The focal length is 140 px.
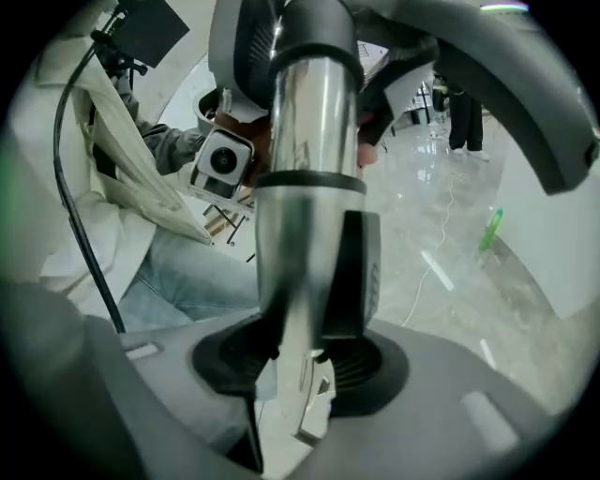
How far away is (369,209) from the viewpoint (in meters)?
0.97

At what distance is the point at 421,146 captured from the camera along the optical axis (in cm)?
122.0

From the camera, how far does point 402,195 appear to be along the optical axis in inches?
35.48

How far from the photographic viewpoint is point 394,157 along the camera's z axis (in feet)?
4.35

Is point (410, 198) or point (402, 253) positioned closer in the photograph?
point (402, 253)

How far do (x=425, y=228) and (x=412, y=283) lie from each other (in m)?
0.35

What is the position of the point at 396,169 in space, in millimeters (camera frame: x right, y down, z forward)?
(926, -681, 1155)

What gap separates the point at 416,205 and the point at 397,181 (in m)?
0.38

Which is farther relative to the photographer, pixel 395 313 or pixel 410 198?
pixel 410 198

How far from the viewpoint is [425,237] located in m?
0.63

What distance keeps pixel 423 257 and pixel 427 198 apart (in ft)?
1.64

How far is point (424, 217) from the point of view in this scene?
0.70 meters

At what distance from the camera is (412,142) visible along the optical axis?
1.38 meters

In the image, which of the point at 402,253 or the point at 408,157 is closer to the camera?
the point at 402,253

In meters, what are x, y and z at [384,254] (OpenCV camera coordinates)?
(0.450, 0.087, 0.698)

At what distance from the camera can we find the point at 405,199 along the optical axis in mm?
866

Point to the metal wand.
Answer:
(314, 142)

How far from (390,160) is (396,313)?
155.0 centimetres
